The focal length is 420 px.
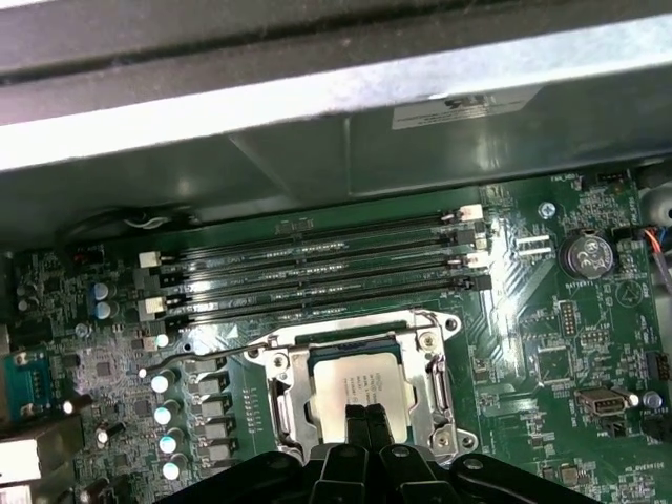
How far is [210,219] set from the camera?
0.200 metres

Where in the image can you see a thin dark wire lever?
(196, 355)

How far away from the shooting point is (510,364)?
0.637 feet

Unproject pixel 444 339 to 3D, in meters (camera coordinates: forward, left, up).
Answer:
(0.194, -0.051, -0.038)

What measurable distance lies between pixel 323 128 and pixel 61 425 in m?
0.188

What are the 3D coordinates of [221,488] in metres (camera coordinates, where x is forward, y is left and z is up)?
(0.093, 0.026, -0.052)

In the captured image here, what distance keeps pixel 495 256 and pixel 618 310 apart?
63 millimetres

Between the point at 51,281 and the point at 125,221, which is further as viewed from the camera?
the point at 51,281

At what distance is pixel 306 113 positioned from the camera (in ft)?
0.162

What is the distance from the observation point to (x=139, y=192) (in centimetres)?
15.0

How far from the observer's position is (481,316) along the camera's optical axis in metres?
0.195

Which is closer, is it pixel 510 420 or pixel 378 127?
pixel 378 127

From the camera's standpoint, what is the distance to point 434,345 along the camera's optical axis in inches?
7.45

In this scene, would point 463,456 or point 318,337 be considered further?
point 318,337

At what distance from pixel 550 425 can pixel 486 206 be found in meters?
0.107

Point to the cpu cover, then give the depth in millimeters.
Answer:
[431, 387], 189 millimeters

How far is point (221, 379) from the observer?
195mm

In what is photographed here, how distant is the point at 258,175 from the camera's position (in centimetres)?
13.9

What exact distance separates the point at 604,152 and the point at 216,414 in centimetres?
20.5
